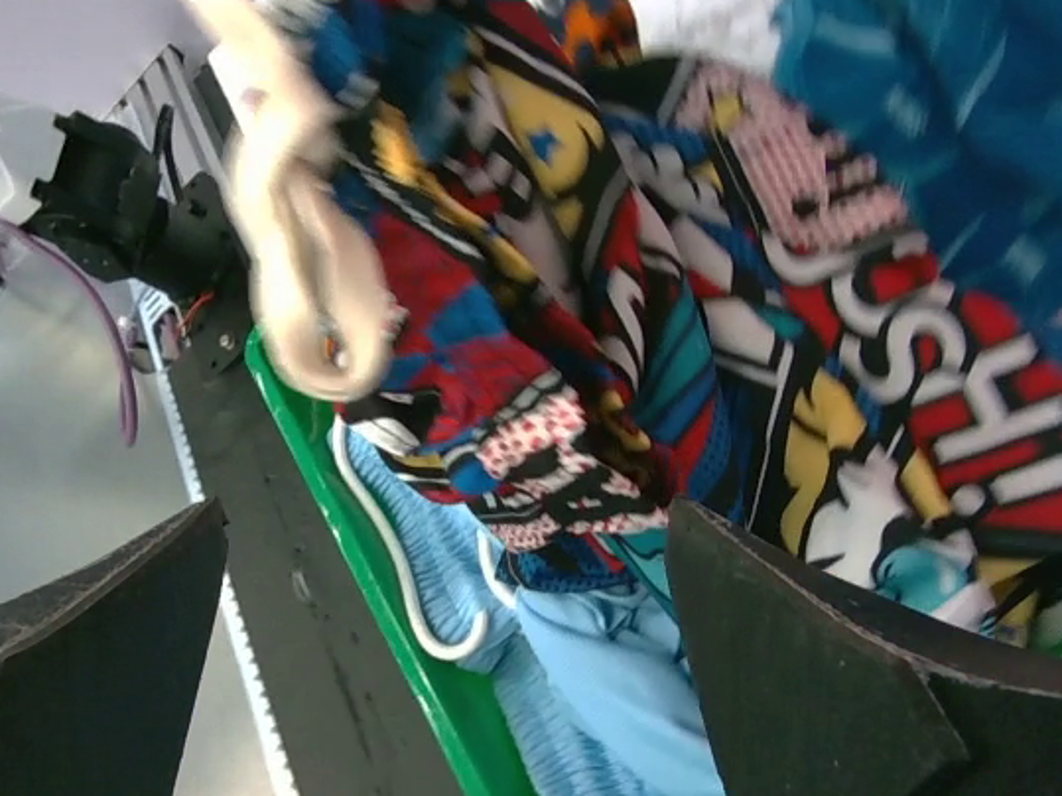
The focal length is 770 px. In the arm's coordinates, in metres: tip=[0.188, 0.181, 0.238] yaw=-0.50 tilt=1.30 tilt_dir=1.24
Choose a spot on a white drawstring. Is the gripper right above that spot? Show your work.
White drawstring: pixel (316, 284)
Spot straight below the gripper: (718, 630)
Gap right in the picture ~ -0.032 m
Gap up in the picture ~ 0.060 m
Picture right, in the arm's axes = (cos(yaw), sin(yaw)) = (cos(-0.50), sin(-0.50)) = (0.878, -0.479)
Picture up, in the arm's axes = (-sin(yaw), cos(yaw)) = (0.479, 0.878)
Move = gap right * picture right + gap up * picture up = -0.032 * (0.878, -0.479) + 0.060 * (0.479, 0.878) = (0.001, 0.068) m
Goal = tip + move = (0.188, 0.181) + (0.001, 0.068) = (0.189, 0.249) m
Length of the move = sqrt(0.001**2 + 0.068**2) = 0.068 m
Lined up (within 0.02 m)? 0.068 >= 0.02, so no
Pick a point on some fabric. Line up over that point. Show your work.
Fabric: pixel (942, 52)
Spot straight below the gripper: (718, 630)
Gap right in the picture ~ 0.127 m
Gap up in the picture ~ 0.203 m
Picture right, in the arm's axes = (cos(yaw), sin(yaw)) = (cos(-0.50), sin(-0.50)) = (0.878, -0.479)
Picture up, in the arm's axes = (-sin(yaw), cos(yaw)) = (0.479, 0.878)
Move = gap right * picture right + gap up * picture up = 0.127 * (0.878, -0.479) + 0.203 * (0.479, 0.878) = (0.209, 0.117) m
Goal = tip + move = (0.188, 0.181) + (0.209, 0.117) = (0.397, 0.298) m
Length of the move = sqrt(0.209**2 + 0.117**2) = 0.240 m
Lined up already (within 0.02 m)? 0.240 >= 0.02, so no
